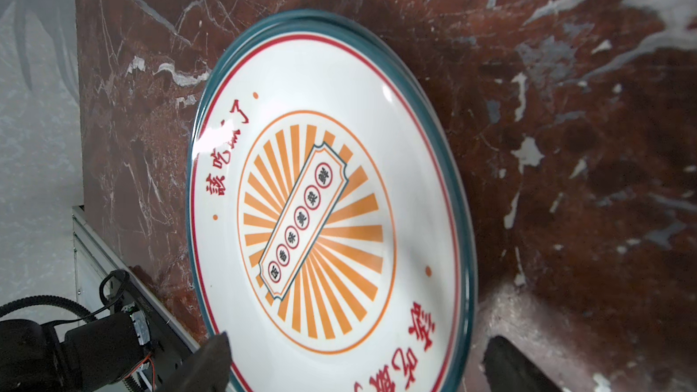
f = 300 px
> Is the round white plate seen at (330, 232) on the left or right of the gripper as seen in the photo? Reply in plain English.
Left, that's it.
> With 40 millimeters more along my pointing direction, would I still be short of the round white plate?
yes
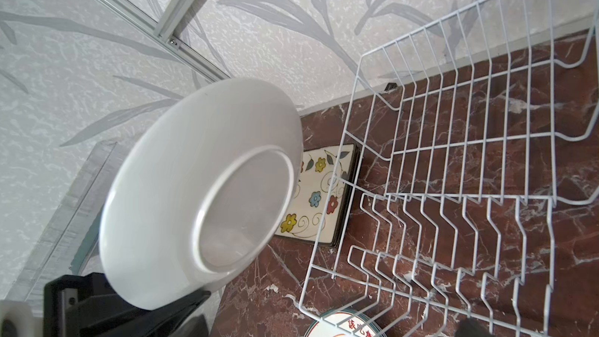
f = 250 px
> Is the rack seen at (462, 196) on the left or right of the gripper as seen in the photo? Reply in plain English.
Right, that's it.
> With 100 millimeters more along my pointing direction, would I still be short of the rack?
yes
